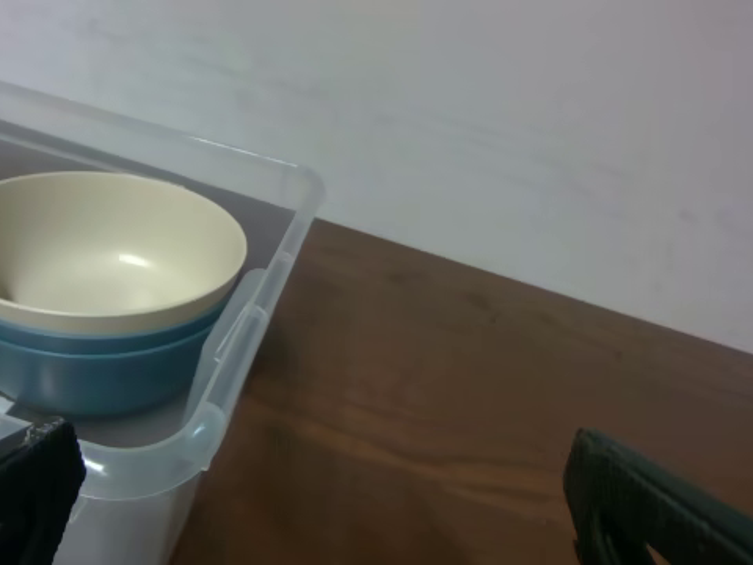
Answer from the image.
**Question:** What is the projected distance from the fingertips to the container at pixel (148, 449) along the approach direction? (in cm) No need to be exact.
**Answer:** 3 centimetres

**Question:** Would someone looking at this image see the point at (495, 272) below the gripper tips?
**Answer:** no

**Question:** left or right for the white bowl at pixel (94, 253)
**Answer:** left

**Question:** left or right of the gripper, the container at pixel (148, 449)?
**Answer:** left

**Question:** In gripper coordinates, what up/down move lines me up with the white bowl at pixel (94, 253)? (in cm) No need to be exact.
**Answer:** down: 6 centimetres

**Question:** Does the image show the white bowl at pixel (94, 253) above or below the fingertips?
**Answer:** above

